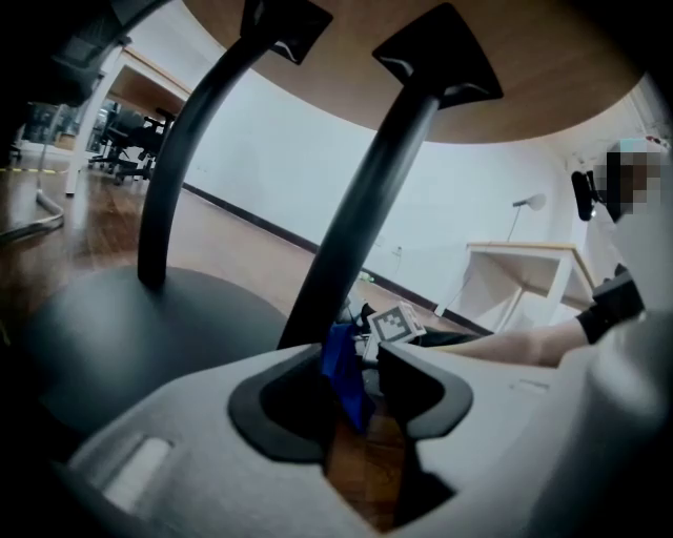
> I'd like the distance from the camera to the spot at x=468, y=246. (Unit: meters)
About 1.291 meters.
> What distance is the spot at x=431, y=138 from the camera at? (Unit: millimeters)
About 409 millimeters.
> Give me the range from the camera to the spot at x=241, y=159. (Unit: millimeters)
About 1305 millimeters.
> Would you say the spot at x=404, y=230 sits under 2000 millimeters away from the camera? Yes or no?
Yes.
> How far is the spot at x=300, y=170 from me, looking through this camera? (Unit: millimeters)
About 1298 millimeters.
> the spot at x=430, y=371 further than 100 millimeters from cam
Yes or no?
No.
